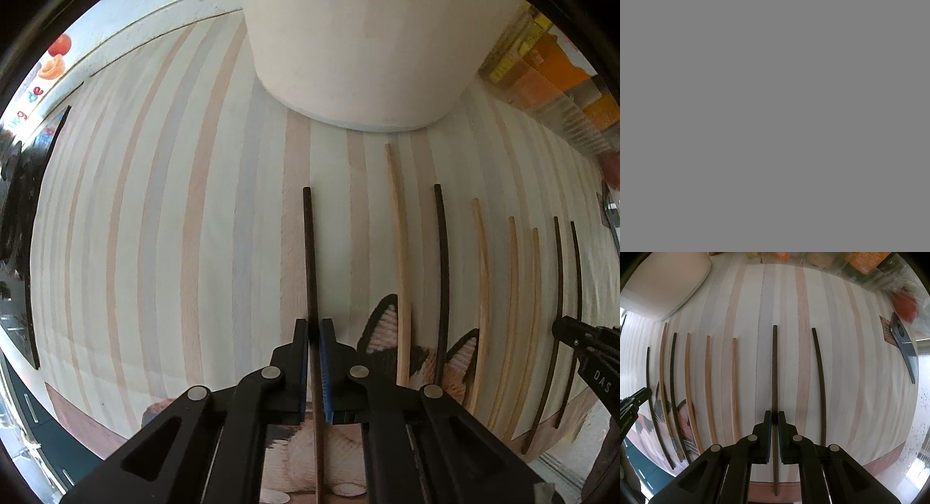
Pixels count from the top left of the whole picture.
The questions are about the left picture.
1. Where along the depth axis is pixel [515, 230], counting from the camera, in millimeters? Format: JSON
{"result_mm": 132}
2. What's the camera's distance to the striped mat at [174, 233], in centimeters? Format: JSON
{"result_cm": 13.3}
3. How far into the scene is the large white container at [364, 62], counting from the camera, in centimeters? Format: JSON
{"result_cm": 7.5}
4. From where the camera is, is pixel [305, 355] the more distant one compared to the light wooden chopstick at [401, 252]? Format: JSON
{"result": false}
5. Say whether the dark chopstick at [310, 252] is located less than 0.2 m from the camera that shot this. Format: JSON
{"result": true}
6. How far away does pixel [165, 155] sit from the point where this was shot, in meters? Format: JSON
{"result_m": 0.137}
